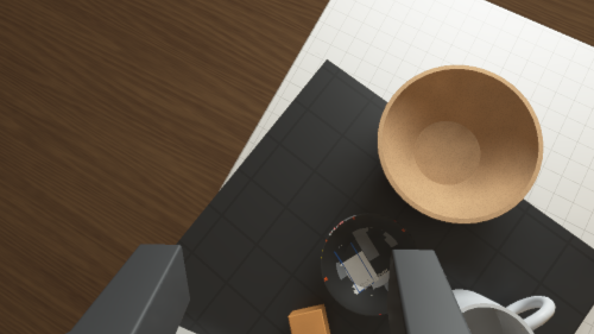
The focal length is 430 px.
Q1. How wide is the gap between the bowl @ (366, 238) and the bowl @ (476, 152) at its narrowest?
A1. about 2.6cm

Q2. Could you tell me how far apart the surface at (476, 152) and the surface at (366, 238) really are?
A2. about 14.8cm

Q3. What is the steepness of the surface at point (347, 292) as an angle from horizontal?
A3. about 53 deg

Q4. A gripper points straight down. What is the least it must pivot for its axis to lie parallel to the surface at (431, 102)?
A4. about 38 deg

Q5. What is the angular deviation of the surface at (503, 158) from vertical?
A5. about 38 deg

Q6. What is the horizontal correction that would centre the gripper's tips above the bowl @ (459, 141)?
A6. about 14.5cm

